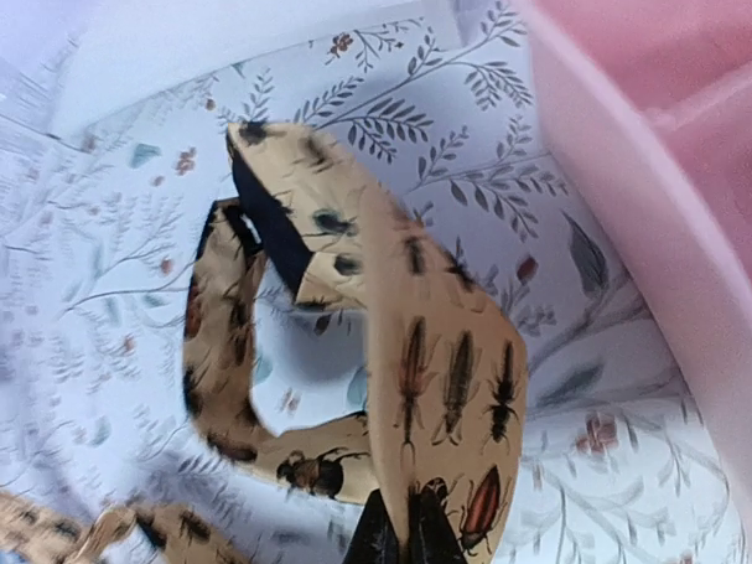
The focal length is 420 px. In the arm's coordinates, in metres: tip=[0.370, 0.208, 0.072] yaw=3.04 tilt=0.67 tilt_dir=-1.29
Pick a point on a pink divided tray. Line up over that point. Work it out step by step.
Pink divided tray: pixel (664, 89)
Spot straight below the gripper: (450, 451)
Gap right in the image ≈ 0.103 m
Gap up in the image ≈ 0.138 m
Image right, in the arm's axes = (cos(yaw), sin(yaw)) = (cos(3.04), sin(3.04)) = (-0.995, 0.101)
Image up, in the arm's axes = (-sin(yaw), cos(yaw)) = (-0.101, -0.995)
Move = gap right × image right + gap up × image up = 0.103 × (-0.995, 0.101) + 0.138 × (-0.101, -0.995) = (-0.116, -0.127) m
Goal = tip + move = (0.370, 0.208) + (-0.116, -0.127) = (0.254, 0.081) m
Distance to move = √((-0.116)² + (-0.127)²) = 0.172 m
Already lined up (within 0.02 m)? 0.172 ≥ 0.02, so no
